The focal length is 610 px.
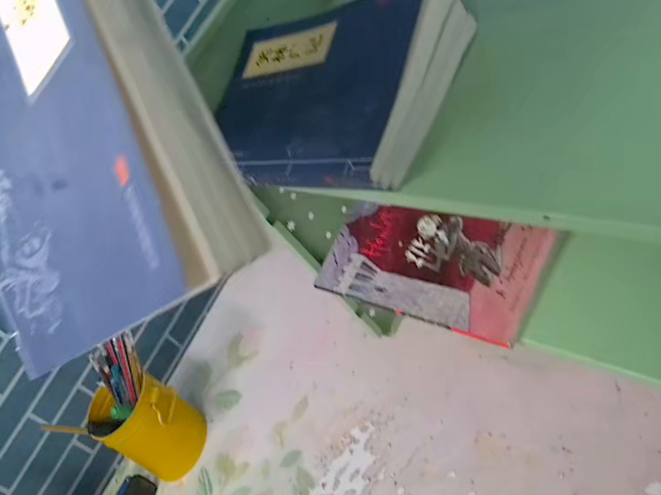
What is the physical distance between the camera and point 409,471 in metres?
0.588

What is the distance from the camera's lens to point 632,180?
0.298 metres

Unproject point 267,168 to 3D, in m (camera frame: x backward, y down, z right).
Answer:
(-0.418, -0.051, -0.045)

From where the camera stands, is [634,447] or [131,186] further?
[634,447]

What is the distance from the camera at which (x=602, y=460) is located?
519mm

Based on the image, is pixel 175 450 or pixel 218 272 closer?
pixel 218 272

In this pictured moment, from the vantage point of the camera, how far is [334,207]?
1.994ft

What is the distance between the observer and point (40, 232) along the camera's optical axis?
195 mm

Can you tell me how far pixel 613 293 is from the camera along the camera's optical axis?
44.6cm

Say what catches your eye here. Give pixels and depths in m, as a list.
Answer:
- red-and-grey book (441, 261): 0.523 m

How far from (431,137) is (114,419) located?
1.576 ft

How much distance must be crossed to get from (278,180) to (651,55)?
8.36 inches

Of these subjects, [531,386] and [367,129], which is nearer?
[367,129]

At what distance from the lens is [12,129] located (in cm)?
18.9

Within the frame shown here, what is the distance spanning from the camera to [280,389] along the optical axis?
720 mm

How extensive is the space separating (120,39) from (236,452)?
2.007 feet

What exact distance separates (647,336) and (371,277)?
0.675 ft

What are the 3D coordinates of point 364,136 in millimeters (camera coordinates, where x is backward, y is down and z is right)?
(-368, -62, 17)
